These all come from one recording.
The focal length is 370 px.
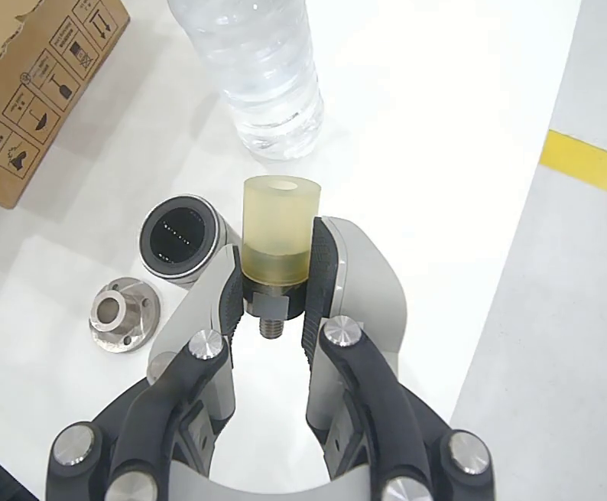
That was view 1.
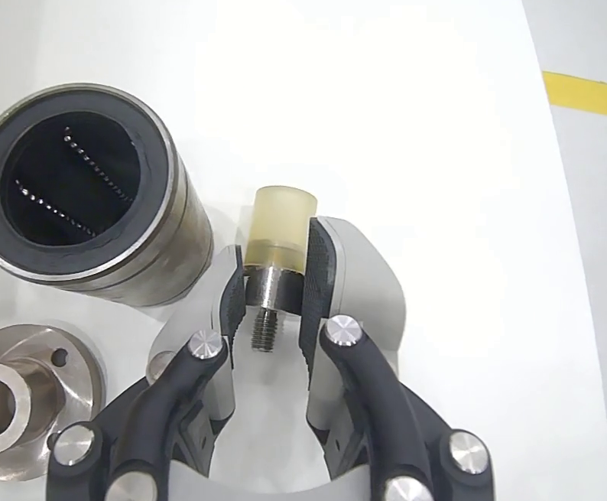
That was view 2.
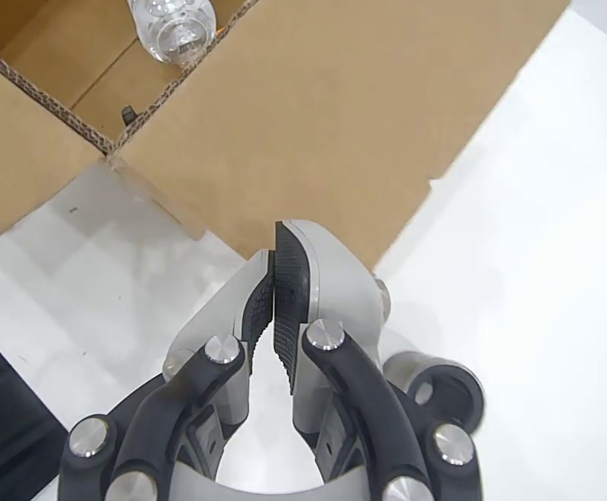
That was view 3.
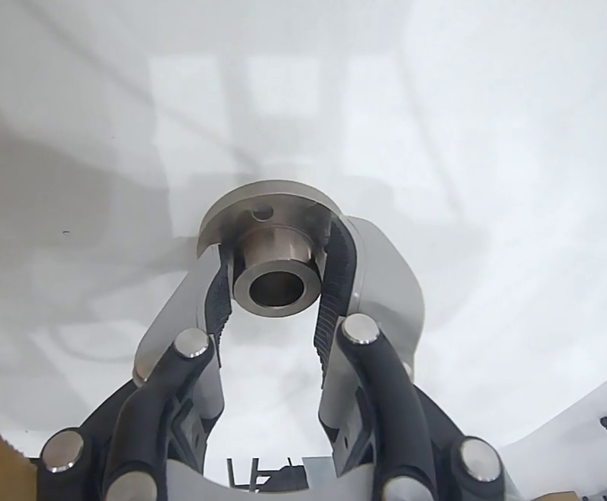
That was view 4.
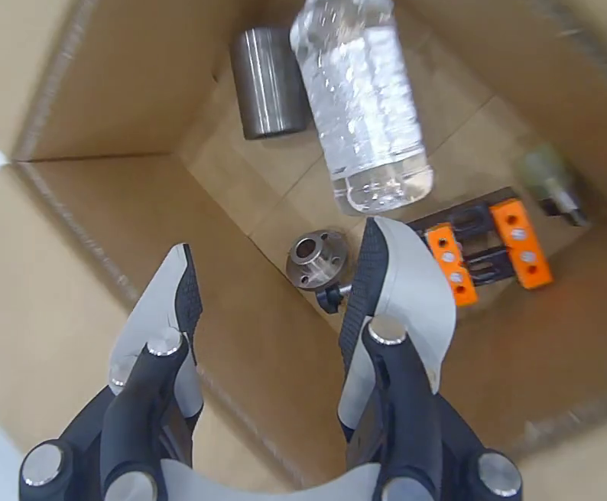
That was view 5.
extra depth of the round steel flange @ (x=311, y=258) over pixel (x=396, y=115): 6cm
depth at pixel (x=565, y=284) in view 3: 31cm
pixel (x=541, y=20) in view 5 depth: 13cm
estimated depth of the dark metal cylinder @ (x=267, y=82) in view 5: 26cm
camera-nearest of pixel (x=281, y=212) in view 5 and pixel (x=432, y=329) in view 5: Pixel (x=432, y=329) in view 5
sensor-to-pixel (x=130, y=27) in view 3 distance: 35cm
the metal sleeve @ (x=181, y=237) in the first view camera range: 22cm
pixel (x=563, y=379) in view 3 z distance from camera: 30cm
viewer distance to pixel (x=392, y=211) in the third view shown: 17cm
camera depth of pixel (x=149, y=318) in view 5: 10cm
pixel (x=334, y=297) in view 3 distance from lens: 9cm
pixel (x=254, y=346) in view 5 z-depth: 27cm
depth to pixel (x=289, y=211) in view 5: 34cm
